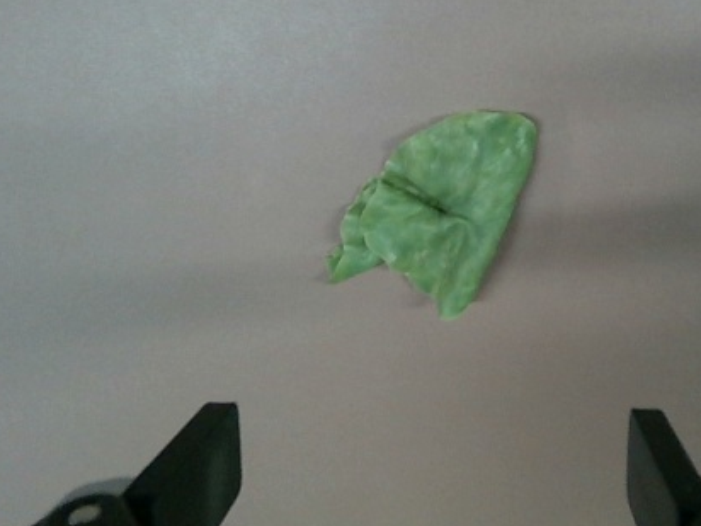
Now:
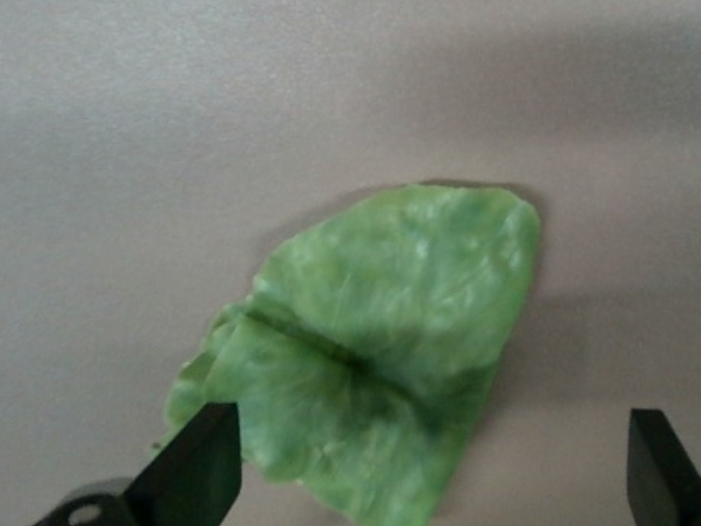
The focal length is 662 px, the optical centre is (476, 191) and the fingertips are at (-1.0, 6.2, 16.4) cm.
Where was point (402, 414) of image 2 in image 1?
[464, 229]
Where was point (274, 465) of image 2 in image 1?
[396, 261]
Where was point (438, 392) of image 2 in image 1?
[482, 218]
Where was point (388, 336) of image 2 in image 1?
[457, 189]
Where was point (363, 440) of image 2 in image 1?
[442, 247]
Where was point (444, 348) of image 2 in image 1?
[486, 194]
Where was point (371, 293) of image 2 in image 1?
[449, 167]
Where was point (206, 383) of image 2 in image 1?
[361, 217]
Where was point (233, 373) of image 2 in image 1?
[375, 212]
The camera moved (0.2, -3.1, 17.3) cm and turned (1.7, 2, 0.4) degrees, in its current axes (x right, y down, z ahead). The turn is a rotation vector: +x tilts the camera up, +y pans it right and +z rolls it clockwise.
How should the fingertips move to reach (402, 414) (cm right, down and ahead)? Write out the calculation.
Same point in image 1: (464, 229)
Lens distortion: small
Without the rotation = (464, 229) rotated by (-1.7, -2, -0.4) degrees = (441, 249)
Shift in y = 249 − 414 = -165 px
Pixels from centre = 249 − 191 = 58 px
Depth = (focal length × move down − pixels from centre × move ahead) ÷ shift = (662 × (-3.1) − 58 × 17.3) ÷ (-165) = (-2052.2 − 1003.4) ÷ (-165) = -3055.6 ÷ (-165) = 18.5 cm
Right of the camera = (x − centre x) × depth ÷ focal length = (402 − 476) × 18.5 ÷ 662 = -2.1 cm
Down from the camera = (y − centre y) × depth ÷ focal length = (414 − 191) × 18.5 ÷ 662 = 6.2 cm
From the fingertips = (right, down, depth) − fingertips = (-2.1, 6.2, 18.5) − (-1.0, 6.2, 16.4) = (-1.1, 0.0, 2.1) cm
Between the fingers? no
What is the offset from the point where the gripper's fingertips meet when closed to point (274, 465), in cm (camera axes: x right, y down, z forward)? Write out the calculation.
Same point in image 1: (396, 261)
Lens distortion: small
Without the rotation = (396, 261) rotated by (-1.7, -2, -0.4) degrees = (373, 282)
Shift in y = 282 − 465 = -183 px
Pixels from centre = 282 − 191 = 91 px
Depth = (focal length × move down − pixels from centre × move ahead) ÷ shift = (662 × (-3.1) − 91 × 17.3) ÷ (-183) = (-2052.2 − 1574.3) ÷ (-183) = -3626.5 ÷ (-183) = 19.8 cm
Right of the camera = (x − centre x) × depth ÷ focal length = (274 − 476) × 19.8 ÷ 662 = -6.0 cm
Down from the camera = (y − centre y) × depth ÷ focal length = (465 − 191) × 19.8 ÷ 662 = 8.2 cm
From the fingertips = (right, down, depth) − fingertips = (-6.0, 8.2, 19.8) − (-1.0, 6.2, 16.4) = (-5.0, 2.0, 3.4) cm
Between the fingers? no
